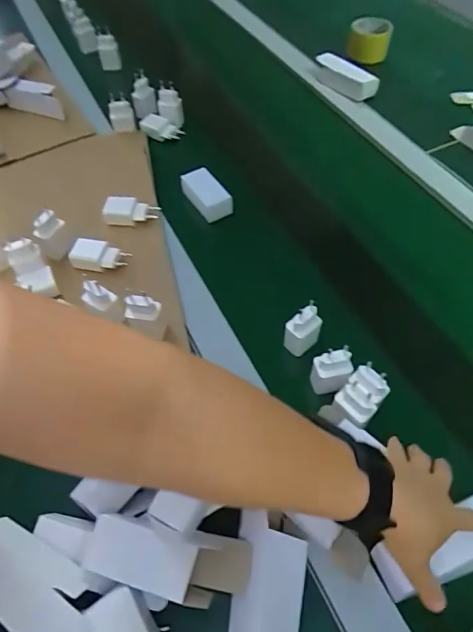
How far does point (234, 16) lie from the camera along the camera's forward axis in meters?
1.05

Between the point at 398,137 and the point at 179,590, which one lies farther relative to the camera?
the point at 398,137

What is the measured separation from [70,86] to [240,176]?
57.7 centimetres

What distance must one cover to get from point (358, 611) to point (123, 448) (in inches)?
11.96

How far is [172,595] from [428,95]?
3.184ft

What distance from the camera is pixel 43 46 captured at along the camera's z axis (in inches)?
40.02

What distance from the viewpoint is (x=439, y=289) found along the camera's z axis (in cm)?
67.6

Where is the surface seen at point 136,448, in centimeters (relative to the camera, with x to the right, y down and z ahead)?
(-5.3, 7.0, 23.2)

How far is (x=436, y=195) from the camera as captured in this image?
68.8cm

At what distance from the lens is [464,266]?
660 millimetres

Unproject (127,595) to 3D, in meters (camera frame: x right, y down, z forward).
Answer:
(-0.087, 0.222, 0.348)

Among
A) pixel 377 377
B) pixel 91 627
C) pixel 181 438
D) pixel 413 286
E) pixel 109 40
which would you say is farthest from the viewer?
pixel 109 40

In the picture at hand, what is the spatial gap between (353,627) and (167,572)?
17.4 cm

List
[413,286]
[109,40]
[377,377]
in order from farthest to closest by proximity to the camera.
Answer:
[109,40] → [413,286] → [377,377]

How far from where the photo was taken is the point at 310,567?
1.330 ft

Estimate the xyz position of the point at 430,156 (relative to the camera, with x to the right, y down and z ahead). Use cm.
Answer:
(32.8, -26.8, 73.9)

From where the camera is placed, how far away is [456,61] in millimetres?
821

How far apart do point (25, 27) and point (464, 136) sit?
1.03m

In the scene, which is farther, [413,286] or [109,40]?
[109,40]

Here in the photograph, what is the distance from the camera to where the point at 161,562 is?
1.167 ft

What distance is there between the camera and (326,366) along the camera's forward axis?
0.48 metres

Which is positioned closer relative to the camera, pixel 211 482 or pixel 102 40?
pixel 211 482

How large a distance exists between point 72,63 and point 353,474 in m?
1.04
